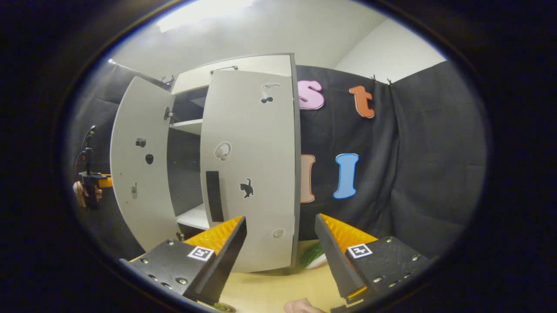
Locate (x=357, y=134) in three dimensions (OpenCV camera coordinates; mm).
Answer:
(500, -179, 771)

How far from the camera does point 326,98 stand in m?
0.76

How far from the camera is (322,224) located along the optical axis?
122mm

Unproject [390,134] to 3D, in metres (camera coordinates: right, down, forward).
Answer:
(0.793, -0.201, 0.752)

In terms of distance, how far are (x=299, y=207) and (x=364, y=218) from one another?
2.539 feet

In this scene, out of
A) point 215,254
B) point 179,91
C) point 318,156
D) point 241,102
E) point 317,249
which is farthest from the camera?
point 318,156

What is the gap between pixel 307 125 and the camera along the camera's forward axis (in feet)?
2.48

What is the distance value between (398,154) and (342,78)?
0.74m

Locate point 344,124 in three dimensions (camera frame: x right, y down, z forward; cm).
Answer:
(40.1, -24.5, 76.4)

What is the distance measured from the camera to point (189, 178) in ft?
1.94

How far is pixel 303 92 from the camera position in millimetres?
749

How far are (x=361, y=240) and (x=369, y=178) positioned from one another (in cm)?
88.1

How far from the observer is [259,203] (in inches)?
14.65

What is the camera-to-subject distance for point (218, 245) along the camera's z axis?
0.267 feet

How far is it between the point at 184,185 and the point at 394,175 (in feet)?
4.32

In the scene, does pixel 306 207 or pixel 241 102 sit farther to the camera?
pixel 306 207

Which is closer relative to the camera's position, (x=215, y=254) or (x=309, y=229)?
(x=215, y=254)

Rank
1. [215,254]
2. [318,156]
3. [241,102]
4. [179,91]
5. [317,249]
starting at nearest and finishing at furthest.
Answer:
[215,254]
[241,102]
[179,91]
[317,249]
[318,156]

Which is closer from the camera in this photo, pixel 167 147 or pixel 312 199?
pixel 167 147

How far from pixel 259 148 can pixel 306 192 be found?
527 mm

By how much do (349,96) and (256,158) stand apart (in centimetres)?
81.6

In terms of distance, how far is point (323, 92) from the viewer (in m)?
0.76

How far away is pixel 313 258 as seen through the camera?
1.604ft
